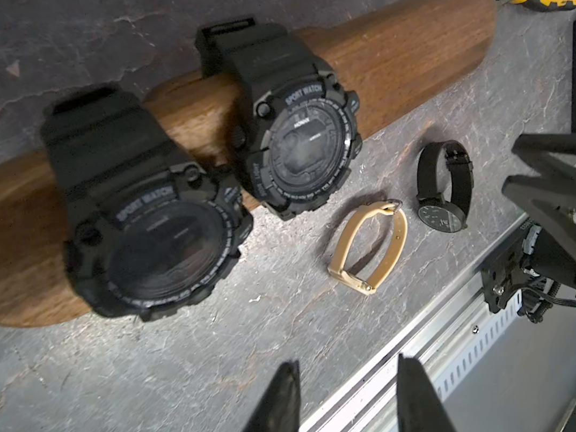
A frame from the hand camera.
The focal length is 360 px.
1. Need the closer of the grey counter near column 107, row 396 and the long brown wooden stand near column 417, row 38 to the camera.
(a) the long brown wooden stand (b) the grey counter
(a)
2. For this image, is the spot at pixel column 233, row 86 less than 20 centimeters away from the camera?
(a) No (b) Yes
(b)
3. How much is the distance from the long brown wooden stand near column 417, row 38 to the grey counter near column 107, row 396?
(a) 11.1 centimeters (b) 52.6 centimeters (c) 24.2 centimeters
(c)
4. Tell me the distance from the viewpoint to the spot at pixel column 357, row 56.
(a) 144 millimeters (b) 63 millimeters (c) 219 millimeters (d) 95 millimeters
(a)
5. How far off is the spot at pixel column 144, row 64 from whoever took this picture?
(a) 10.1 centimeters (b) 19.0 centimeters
(b)
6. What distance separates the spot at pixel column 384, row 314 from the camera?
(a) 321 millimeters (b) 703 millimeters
(a)
